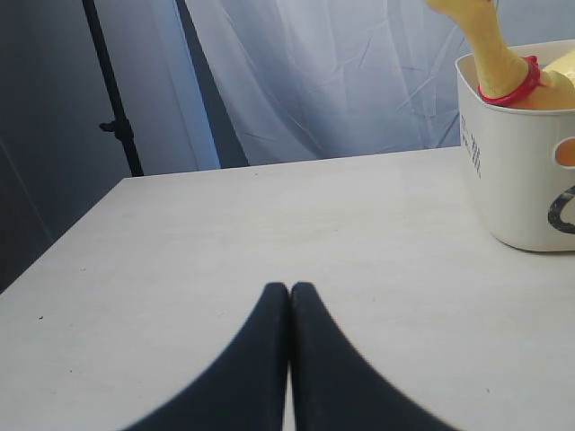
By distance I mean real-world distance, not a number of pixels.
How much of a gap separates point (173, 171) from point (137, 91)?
223 millimetres

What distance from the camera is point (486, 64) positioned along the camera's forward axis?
13.96 inches

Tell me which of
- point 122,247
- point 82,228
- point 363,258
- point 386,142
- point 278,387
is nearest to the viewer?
point 278,387

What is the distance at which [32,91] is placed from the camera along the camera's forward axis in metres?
1.183

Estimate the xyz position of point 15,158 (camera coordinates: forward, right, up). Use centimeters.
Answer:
(133.7, -81.0, 11.0)

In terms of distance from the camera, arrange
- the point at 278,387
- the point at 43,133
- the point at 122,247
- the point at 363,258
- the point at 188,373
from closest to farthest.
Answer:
the point at 278,387, the point at 188,373, the point at 363,258, the point at 122,247, the point at 43,133

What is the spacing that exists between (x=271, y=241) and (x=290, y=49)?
1.433 ft

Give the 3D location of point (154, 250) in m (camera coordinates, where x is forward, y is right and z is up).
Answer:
(0.544, -0.161, -0.069)

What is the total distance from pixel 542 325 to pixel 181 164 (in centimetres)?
96.3

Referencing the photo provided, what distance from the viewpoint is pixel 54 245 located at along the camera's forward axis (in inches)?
23.55

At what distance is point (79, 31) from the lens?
41.25 inches

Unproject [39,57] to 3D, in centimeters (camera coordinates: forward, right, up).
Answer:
(112.1, -61.9, 34.5)

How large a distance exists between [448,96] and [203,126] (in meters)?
0.568

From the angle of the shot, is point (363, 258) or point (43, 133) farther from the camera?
point (43, 133)

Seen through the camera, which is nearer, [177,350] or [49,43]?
[177,350]

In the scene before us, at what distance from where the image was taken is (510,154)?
1.258 ft

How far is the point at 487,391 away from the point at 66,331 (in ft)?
1.244

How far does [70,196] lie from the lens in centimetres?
135.0

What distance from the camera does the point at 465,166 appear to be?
0.549m

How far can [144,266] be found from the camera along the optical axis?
0.518 m

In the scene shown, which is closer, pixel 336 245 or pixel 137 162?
pixel 336 245

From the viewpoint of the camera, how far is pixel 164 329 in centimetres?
41.8

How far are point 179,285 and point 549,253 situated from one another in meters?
0.368
